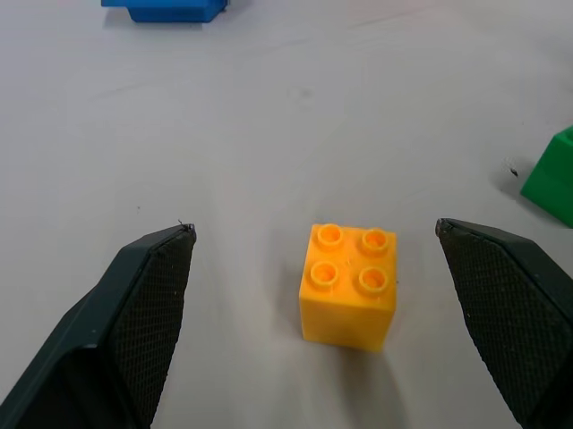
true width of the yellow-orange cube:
1.3 inches
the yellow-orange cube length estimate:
1.8 inches
